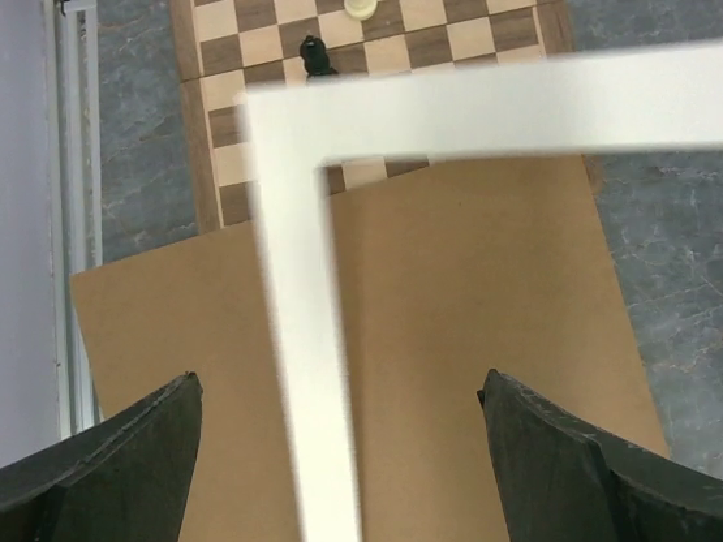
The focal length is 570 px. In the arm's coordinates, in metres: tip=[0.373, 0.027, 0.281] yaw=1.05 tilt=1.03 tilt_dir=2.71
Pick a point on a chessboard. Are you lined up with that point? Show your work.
Chessboard: pixel (239, 35)
Where the gripper would land if lowered straight down: (395, 390)
Offset right in the picture ≈ -0.113 m
Offset up in the picture ≈ 0.266 m
Picture right, in the arm's axes = (cos(yaw), sin(yaw)) = (cos(1.05), sin(1.05)) = (0.498, 0.867)
Picture up, in the arm's axes = (-sin(yaw), cos(yaw)) = (-0.867, 0.498)
Move = offset right * picture right + offset up * picture up = -0.113 * (0.498, 0.867) + 0.266 * (-0.867, 0.498) = (-0.287, 0.034) m
New position = tip + move = (0.373, 0.027) + (-0.287, 0.034) = (0.086, 0.061) m
Distance to move = sqrt((-0.287)^2 + 0.034^2) = 0.289 m
Lined up (within 0.02 m)? 0.289 >= 0.02, so no
